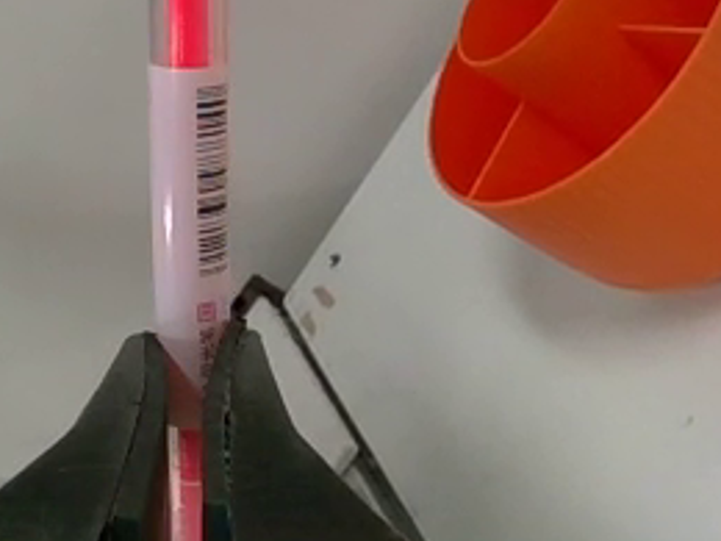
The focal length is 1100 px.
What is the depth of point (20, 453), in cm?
75.6
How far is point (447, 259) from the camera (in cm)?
56.1
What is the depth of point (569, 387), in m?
0.443
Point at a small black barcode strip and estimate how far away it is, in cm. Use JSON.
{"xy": [214, 95], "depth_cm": 13.5}
